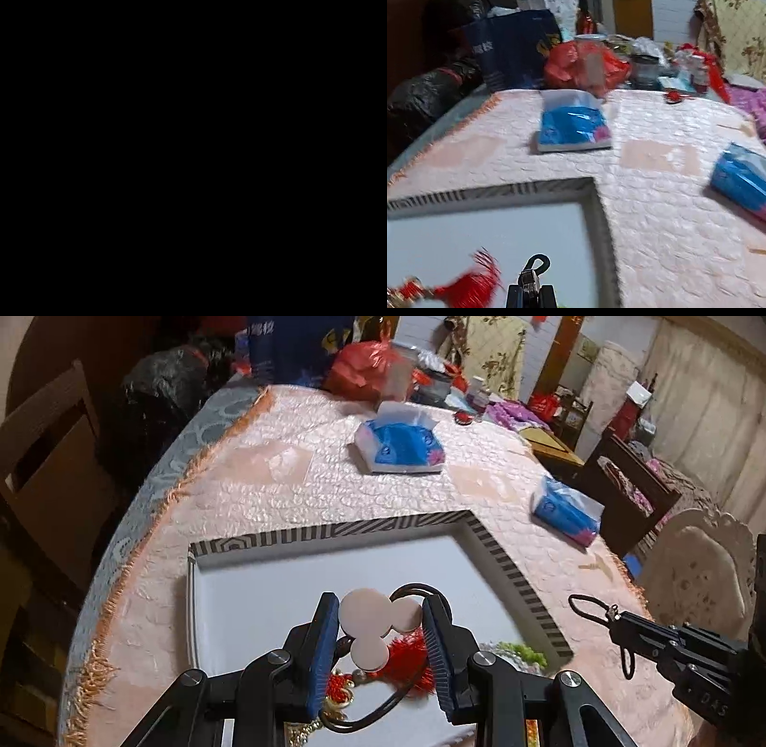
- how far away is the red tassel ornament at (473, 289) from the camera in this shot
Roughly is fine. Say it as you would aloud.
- Two hundred twenty-eight millimetres.
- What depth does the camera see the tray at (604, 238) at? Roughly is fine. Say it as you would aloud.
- Two hundred eighty-seven millimetres.
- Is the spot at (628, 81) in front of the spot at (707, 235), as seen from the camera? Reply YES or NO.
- NO.
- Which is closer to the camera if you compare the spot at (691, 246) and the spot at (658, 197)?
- The spot at (691, 246).
